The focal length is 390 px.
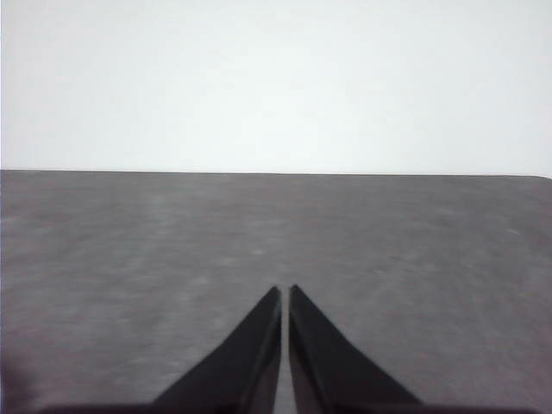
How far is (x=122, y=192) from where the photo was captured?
69.9 centimetres

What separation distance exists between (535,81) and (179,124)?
64.3 centimetres

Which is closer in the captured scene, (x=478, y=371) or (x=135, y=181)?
(x=478, y=371)

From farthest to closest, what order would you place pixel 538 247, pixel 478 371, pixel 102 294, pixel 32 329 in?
pixel 538 247, pixel 102 294, pixel 32 329, pixel 478 371

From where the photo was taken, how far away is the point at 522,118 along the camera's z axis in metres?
0.712

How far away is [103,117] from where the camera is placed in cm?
73.8

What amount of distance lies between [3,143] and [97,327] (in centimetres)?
55.9

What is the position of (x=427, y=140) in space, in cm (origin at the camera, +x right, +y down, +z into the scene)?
(27.3, -12.4, 73.7)

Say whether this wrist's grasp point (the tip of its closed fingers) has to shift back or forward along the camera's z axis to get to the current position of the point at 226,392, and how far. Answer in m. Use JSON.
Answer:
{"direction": "back", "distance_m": 0.054}

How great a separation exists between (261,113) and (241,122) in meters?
0.041

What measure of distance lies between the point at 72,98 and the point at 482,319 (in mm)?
749

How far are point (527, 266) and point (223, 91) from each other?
1.815ft

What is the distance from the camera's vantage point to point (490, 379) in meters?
0.363

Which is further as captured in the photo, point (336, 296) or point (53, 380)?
point (336, 296)

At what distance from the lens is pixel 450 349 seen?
39.3cm

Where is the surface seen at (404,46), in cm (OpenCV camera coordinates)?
(20.8, -27.2, 66.6)

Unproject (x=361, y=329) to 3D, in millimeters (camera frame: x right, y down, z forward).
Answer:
(84, 131, 415)

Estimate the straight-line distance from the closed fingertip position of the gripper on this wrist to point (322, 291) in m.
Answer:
0.355

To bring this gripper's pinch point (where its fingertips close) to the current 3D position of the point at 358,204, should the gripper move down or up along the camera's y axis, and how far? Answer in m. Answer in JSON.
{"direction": "up", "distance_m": 0.031}

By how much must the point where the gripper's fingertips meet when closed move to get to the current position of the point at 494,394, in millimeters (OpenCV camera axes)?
(188, 139, 225)

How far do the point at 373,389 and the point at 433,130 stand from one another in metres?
0.731

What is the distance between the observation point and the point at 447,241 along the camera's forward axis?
567 millimetres

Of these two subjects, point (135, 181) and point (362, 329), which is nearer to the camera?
point (362, 329)

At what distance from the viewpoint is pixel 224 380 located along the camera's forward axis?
7.3 centimetres

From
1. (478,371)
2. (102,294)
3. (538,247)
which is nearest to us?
(478,371)

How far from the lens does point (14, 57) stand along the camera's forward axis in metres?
0.691

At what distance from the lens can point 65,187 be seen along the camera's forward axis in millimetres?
716
